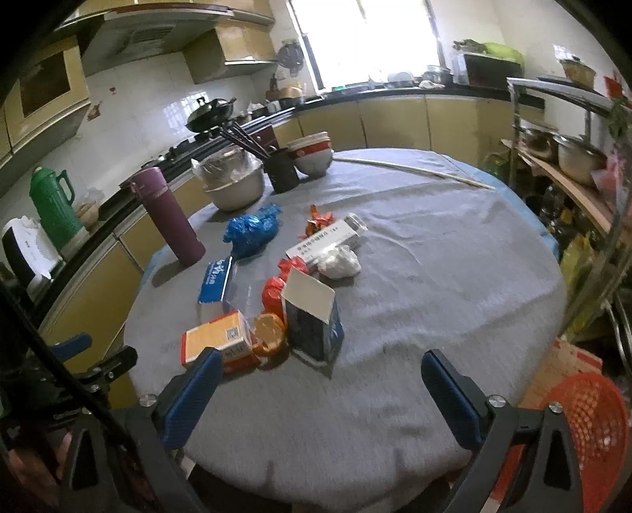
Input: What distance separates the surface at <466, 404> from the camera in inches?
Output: Around 2.7 in
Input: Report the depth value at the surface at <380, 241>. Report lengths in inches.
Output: Around 13.9 in
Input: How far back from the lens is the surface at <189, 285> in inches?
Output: Around 16.1 in
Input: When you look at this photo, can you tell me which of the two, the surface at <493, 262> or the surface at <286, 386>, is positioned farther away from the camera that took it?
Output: The surface at <493, 262>
